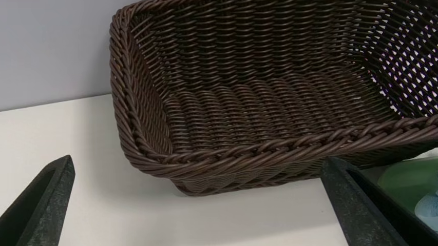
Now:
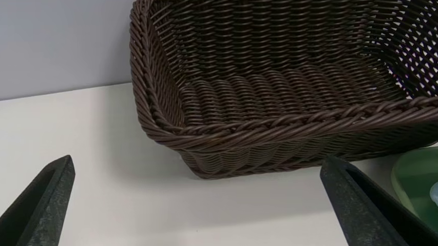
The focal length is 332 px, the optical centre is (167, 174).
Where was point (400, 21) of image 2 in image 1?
[383, 29]
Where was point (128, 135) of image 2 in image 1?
[112, 150]
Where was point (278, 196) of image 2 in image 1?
[266, 212]
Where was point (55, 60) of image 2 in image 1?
[33, 73]
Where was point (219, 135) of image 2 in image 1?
[205, 163]
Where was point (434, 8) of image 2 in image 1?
[416, 19]
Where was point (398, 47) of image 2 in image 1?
[381, 56]
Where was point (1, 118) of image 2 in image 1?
out of view
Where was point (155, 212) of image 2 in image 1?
[142, 232]
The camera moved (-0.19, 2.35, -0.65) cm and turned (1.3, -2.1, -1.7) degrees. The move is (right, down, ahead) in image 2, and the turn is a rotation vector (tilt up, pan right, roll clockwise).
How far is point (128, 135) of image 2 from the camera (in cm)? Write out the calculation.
Match in image 1: (112, 150)
Lens distortion: small
Without the rotation = (112, 150) rotated by (-1.3, 2.1, 1.7) degrees = (125, 156)
Disparity in y = 156 - 135 = 21 px
Pixels from centre = 156 - 174 = -18 px
Depth = (focal length * move down - pixels from centre * move ahead) / disparity = (332 * 2.35 - (-18) * (-0.65)) / 21 = (780.2 - 11.7) / 21 = 768.5 / 21 = 36.6 cm
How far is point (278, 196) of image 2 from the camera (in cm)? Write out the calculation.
Match in image 1: (266, 212)
Lens distortion: small
Without the rotation = (266, 212) rotated by (-1.3, 2.1, 1.7) degrees = (278, 223)
Disparity in y = 223 - 196 = 27 px
Pixels from centre = 223 - 174 = 49 px
Depth = (focal length * move down - pixels from centre * move ahead) / disparity = (332 * 2.35 - 49 * (-0.65)) / 27 = (780.2 - (-31.85)) / 27 = 812.05 / 27 = 30.1 cm
